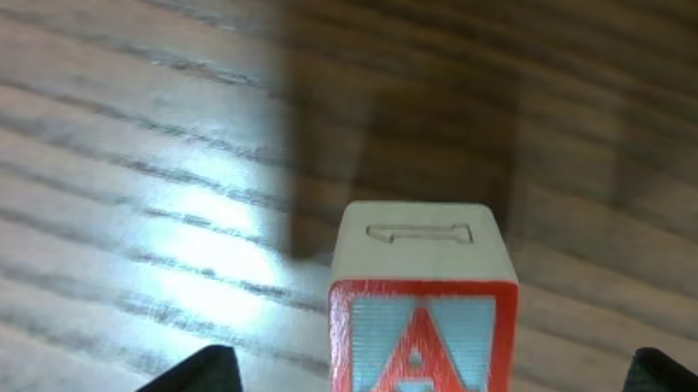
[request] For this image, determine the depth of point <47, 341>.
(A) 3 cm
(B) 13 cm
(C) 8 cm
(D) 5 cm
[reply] (B) 13 cm
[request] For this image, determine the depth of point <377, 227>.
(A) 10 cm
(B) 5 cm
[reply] (A) 10 cm
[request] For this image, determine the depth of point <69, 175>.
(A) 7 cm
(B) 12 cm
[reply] (B) 12 cm
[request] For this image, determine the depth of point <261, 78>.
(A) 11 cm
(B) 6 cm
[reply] (A) 11 cm
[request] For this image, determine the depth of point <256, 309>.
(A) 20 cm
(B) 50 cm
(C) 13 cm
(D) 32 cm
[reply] (C) 13 cm
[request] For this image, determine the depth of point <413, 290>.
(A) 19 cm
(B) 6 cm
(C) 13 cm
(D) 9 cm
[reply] (D) 9 cm
